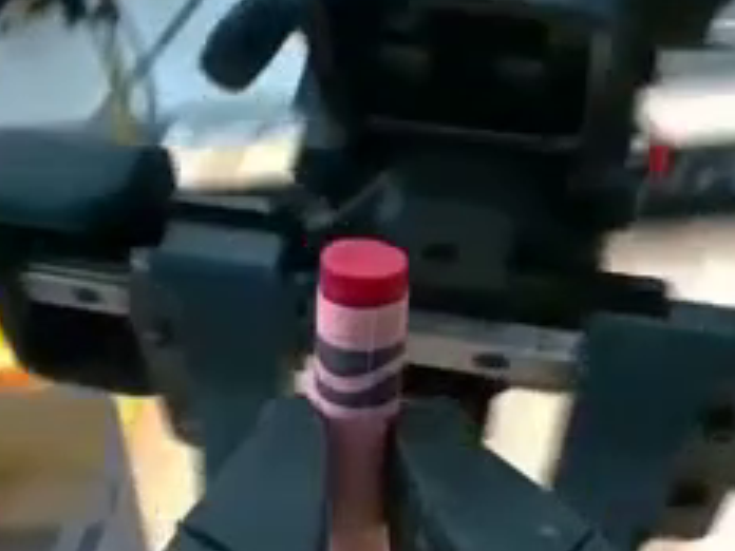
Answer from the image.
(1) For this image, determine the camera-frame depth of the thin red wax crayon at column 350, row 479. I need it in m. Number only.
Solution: 0.085
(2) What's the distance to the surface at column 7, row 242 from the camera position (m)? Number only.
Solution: 0.184
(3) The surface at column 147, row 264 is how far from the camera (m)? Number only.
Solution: 0.174
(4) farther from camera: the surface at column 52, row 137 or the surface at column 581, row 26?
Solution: surface at column 52, row 137
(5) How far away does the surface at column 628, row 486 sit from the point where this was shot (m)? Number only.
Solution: 0.173
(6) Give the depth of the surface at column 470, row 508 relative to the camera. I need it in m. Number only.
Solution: 0.081
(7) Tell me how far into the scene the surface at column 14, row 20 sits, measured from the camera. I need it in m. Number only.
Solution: 4.314
